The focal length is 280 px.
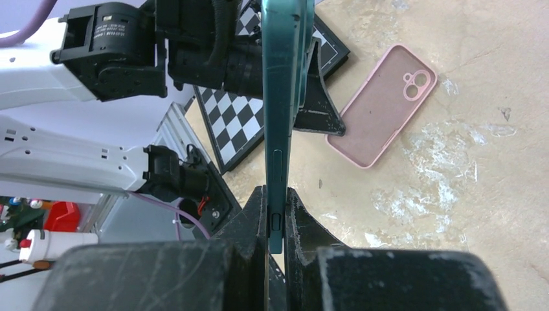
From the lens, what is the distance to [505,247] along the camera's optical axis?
274 mm

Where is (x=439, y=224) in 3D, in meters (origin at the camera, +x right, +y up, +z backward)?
(0.180, -0.073, -0.314)

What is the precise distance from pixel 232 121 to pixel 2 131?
0.331 meters

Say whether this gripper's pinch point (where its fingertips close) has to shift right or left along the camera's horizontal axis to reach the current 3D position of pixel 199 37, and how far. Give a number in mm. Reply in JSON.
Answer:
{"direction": "left", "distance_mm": 67}

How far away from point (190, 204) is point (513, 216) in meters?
0.530

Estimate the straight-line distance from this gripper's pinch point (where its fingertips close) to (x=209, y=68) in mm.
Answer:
179

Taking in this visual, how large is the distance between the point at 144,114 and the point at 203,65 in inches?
22.00

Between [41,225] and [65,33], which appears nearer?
[65,33]

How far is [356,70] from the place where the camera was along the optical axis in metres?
0.428

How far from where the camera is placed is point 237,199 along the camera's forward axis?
53.2cm

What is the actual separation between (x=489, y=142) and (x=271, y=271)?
32.9cm

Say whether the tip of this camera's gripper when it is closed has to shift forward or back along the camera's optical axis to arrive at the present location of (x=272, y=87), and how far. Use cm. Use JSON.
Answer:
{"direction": "back", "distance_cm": 7.7}

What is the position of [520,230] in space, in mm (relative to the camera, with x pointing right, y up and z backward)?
(234, -69, -270)

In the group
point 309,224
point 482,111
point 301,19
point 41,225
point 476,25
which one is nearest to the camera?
point 301,19

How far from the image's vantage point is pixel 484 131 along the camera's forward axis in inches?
12.07

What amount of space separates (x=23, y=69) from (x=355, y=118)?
0.370m

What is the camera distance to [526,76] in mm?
294

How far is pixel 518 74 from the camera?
0.980 ft

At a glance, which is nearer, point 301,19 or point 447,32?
point 301,19

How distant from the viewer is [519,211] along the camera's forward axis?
0.897ft

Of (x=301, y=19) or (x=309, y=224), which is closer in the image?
(x=301, y=19)

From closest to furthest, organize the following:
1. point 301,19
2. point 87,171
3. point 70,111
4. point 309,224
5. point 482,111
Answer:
point 301,19, point 309,224, point 482,111, point 87,171, point 70,111

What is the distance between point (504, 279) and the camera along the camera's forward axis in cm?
27.0

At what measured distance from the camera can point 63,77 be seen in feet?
0.796

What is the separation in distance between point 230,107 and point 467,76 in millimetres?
406

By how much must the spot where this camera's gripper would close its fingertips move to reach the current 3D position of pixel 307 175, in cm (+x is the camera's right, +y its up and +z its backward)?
(4.5, 0.1, -29.4)

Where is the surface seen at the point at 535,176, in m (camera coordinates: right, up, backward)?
(0.250, -0.017, -0.272)
